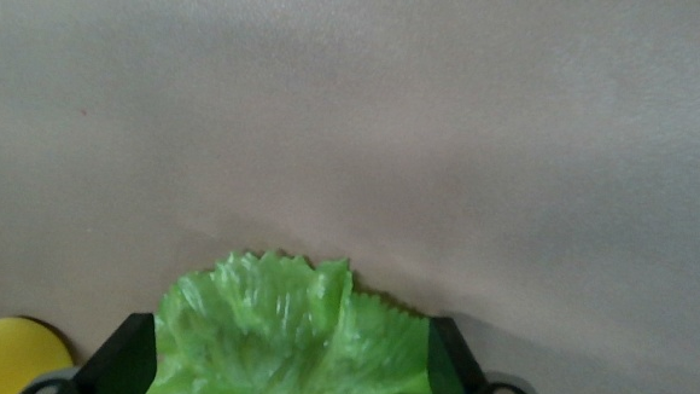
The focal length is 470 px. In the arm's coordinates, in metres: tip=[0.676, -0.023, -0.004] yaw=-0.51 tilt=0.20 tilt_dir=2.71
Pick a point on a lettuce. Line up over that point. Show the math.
Lettuce: pixel (276, 354)
Spot straight below the gripper: (295, 326)
Error right in the picture ~ -0.002 m
Error up in the picture ~ -0.002 m
Picture right, in the arm's axes = (cos(yaw), sin(yaw)) = (cos(-0.51), sin(-0.51)) = (0.873, -0.488)
Picture up, in the arm's axes = (-sin(yaw), cos(yaw)) = (0.488, 0.873)
Move = error right * picture right + error up * picture up = -0.002 * (0.873, -0.488) + (-0.002) * (0.488, 0.873) = (-0.003, -0.001) m
Target = tip + move = (0.676, -0.023) + (-0.003, -0.001) = (0.673, -0.024) m
Length of the move = sqrt((-0.003)**2 + (-0.001)**2) = 0.003 m
Lined up before the move (within 0.02 m)? 0.003 < 0.02, so yes
